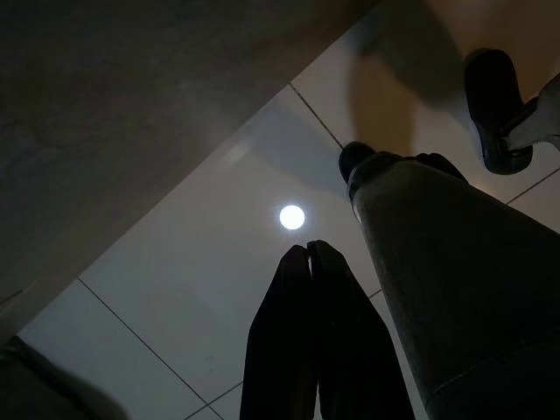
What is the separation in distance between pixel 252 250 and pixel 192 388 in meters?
0.373

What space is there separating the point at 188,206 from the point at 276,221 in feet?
0.542

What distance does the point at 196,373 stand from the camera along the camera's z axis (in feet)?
2.552

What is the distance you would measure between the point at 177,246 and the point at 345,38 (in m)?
0.471

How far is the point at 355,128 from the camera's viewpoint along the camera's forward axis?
0.596m

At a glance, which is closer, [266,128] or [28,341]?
[266,128]

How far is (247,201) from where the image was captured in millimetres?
645

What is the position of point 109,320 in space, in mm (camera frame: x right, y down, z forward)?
(-367, 239, 750)

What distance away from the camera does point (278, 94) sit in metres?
0.578

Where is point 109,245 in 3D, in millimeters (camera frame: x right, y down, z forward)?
(-321, 69, 658)

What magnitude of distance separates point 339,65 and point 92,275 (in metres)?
0.621

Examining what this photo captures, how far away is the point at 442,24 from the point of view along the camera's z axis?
0.539 meters

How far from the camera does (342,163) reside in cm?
58.7

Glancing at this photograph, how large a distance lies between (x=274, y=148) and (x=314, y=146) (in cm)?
6.9

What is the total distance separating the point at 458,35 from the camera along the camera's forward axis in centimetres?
54.5

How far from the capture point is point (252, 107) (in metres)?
0.533

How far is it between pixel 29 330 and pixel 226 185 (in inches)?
22.48

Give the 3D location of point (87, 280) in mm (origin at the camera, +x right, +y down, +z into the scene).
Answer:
(-400, 147, 721)

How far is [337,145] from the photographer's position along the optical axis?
60.7cm

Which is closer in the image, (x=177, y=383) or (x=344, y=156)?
(x=344, y=156)

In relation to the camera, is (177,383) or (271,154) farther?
(177,383)
